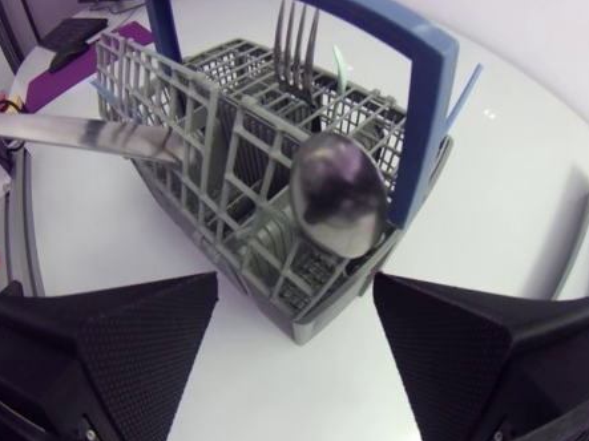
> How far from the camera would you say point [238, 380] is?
21.0 centimetres, roughly.
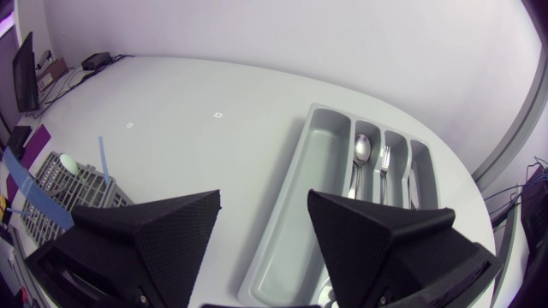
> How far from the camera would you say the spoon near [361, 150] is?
34.2 centimetres, roughly.
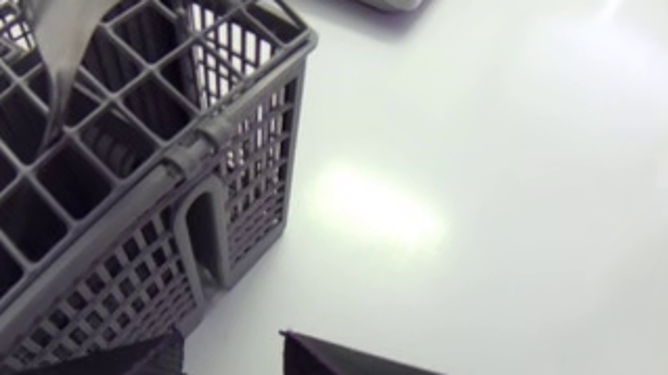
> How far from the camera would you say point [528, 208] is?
27.1 centimetres, roughly.
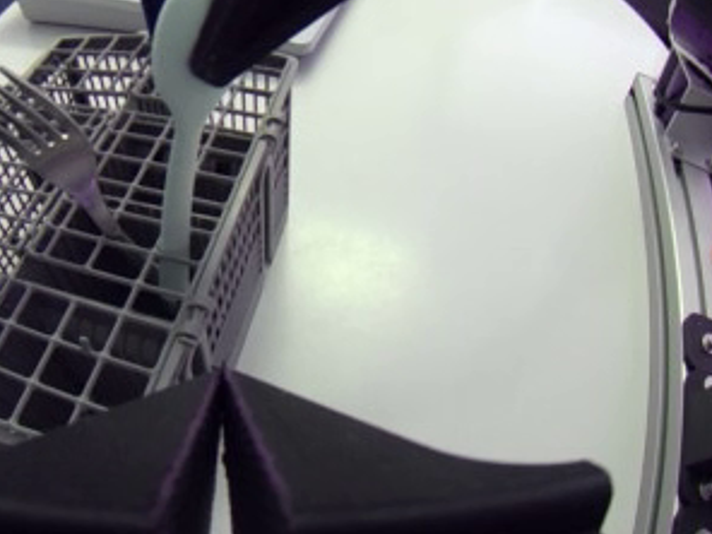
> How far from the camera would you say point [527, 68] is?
50.1 centimetres, roughly.
